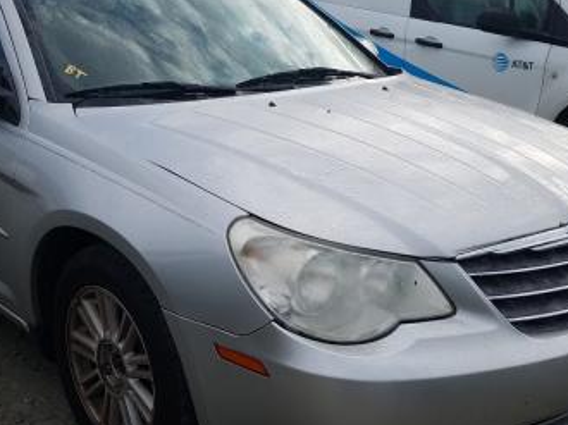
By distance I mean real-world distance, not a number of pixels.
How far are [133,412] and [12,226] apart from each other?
818mm

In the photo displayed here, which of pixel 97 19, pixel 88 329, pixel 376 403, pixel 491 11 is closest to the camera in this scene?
pixel 376 403

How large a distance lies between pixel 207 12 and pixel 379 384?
2002 mm

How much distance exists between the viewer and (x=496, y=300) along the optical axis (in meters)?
2.36

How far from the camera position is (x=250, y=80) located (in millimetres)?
3411

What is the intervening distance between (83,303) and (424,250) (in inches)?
44.2

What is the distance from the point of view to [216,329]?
229 cm

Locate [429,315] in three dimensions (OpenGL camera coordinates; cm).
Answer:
(37, -26, -230)

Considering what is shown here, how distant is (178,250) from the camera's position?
239 centimetres

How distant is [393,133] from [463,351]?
0.98 metres

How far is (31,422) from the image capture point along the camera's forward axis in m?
3.18

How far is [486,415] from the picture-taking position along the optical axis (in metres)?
2.26

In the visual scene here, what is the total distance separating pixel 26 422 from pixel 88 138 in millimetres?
1109

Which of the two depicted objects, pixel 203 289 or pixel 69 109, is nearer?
pixel 203 289

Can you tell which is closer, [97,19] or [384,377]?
[384,377]

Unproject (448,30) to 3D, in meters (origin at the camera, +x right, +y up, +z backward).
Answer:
(1.22, 1.36, -6.71)

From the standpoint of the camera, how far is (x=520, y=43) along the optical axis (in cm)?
638

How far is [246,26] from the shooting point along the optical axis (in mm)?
3685

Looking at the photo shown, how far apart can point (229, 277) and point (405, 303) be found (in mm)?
455

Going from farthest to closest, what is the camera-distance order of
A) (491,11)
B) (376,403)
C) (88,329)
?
(491,11) > (88,329) > (376,403)

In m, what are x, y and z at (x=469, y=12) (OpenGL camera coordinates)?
(1.37, 1.48, -6.66)

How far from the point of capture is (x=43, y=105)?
9.91 ft

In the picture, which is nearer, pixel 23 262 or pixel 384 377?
pixel 384 377
